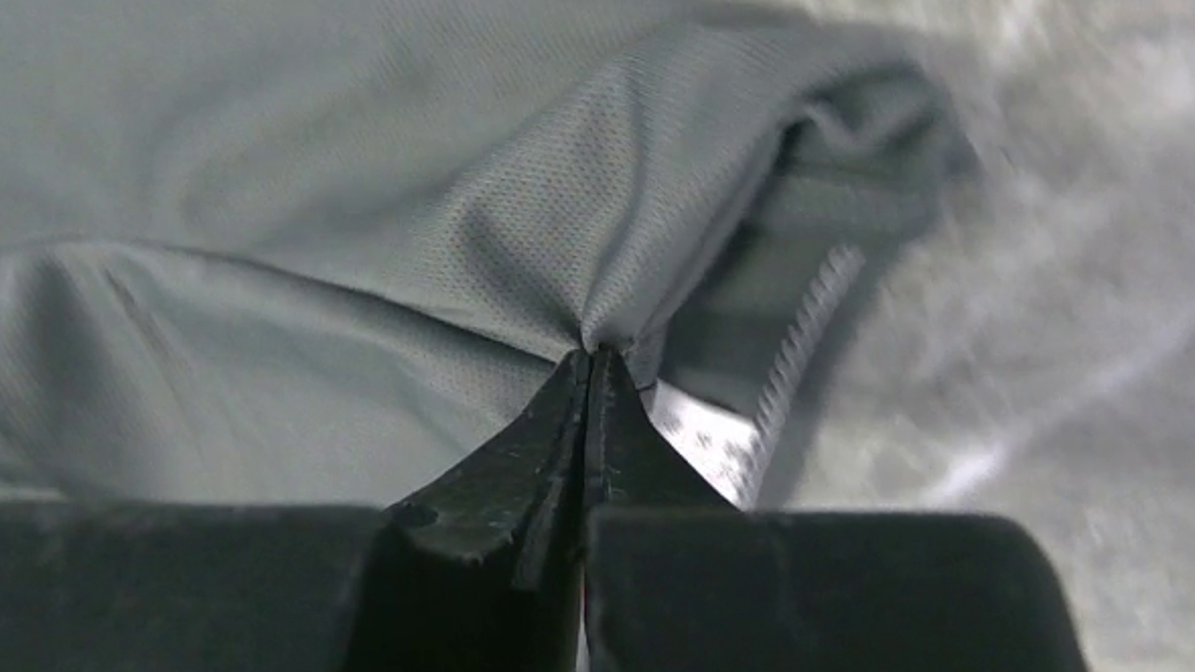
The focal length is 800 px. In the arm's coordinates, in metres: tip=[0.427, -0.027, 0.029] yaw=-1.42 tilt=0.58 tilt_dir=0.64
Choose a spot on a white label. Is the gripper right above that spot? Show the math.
White label: pixel (717, 439)
Spot straight below the gripper: (615, 341)
Gap right in the picture ≈ 0.021 m
Gap up in the picture ≈ -0.019 m
Picture right, in the arm's axes = (cos(yaw), sin(yaw)) = (cos(-1.42), sin(-1.42)) = (0.150, -0.989)
Picture up, in the arm's axes = (-sin(yaw), cos(yaw)) = (0.989, 0.150)
Move = gap right * picture right + gap up * picture up = 0.021 * (0.150, -0.989) + (-0.019) * (0.989, 0.150) = (-0.016, -0.024) m
Goal = tip + move = (0.427, -0.027) + (-0.016, -0.024) = (0.411, -0.051) m
Distance to move = sqrt((-0.016)^2 + (-0.024)^2) = 0.029 m
Lined up (within 0.02 m)? 0.029 >= 0.02, so no
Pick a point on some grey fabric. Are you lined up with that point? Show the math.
Grey fabric: pixel (307, 183)
Spot straight below the gripper: (615, 341)
Gap right in the picture ≈ -0.068 m
Gap up in the picture ≈ 0.027 m
Picture right, in the arm's axes = (cos(yaw), sin(yaw)) = (cos(-1.42), sin(-1.42)) = (0.150, -0.989)
Picture up, in the arm's axes = (-sin(yaw), cos(yaw)) = (0.989, 0.150)
Move = gap right * picture right + gap up * picture up = -0.068 * (0.150, -0.989) + 0.027 * (0.989, 0.150) = (0.017, 0.071) m
Goal = tip + move = (0.427, -0.027) + (0.017, 0.071) = (0.444, 0.044) m
Distance to move = sqrt(0.017^2 + 0.071^2) = 0.073 m
Lined up (within 0.02 m)? 0.073 >= 0.02, so no
